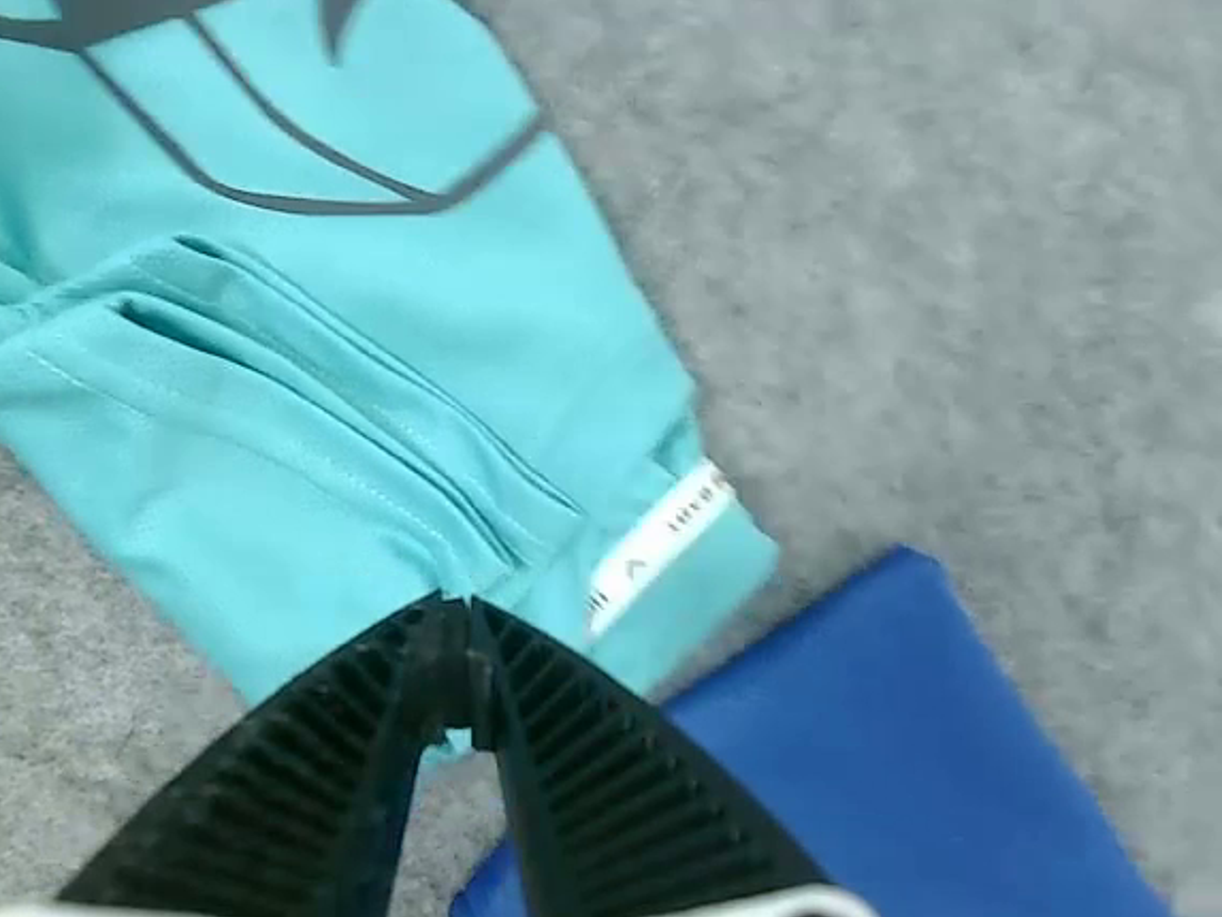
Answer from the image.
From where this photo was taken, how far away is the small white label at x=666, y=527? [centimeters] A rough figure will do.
21
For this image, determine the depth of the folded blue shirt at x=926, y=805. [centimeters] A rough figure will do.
26
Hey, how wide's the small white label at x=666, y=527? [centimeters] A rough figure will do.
1
